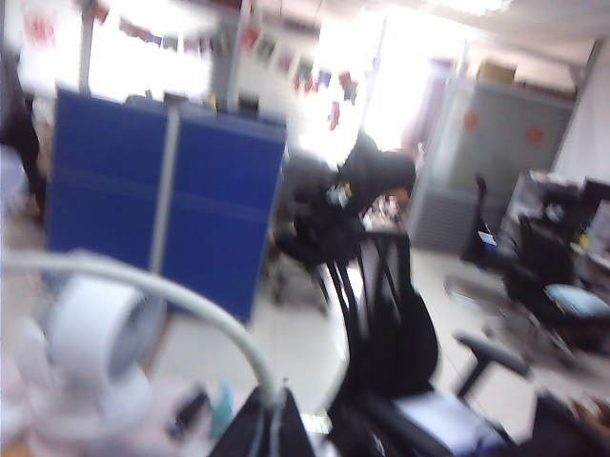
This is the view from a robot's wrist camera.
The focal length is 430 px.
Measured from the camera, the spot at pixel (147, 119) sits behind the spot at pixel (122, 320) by 1.59 m.
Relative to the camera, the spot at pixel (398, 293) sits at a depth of 1.48 m.
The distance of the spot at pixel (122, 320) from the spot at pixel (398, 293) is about 0.97 m.
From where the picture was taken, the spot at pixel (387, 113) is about 3.99 m away.
